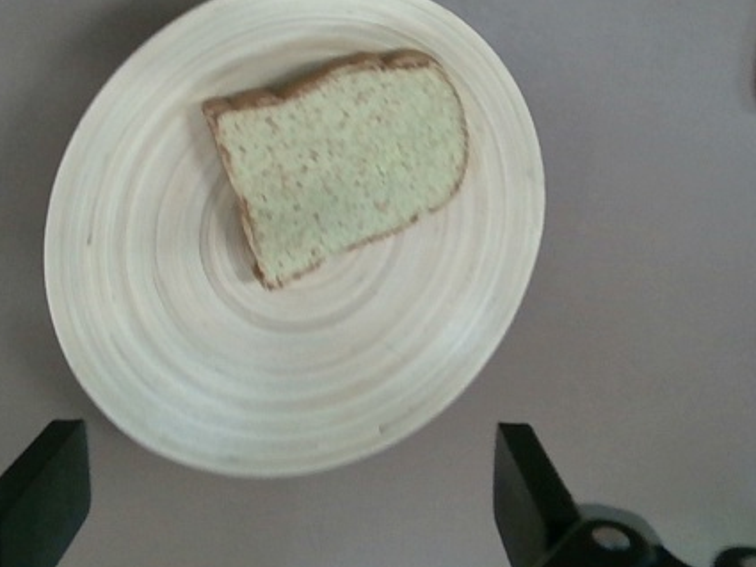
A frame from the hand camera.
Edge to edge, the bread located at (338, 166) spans 14 cm.
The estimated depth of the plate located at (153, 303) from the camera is 39 cm.
